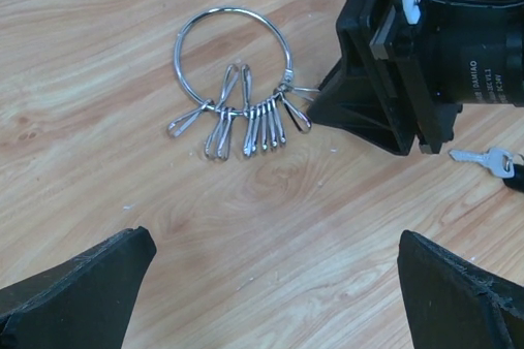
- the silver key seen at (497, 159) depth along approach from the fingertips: 15.2 centimetres
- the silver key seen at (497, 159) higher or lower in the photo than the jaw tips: higher
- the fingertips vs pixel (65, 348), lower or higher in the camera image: higher
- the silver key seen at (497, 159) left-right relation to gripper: right
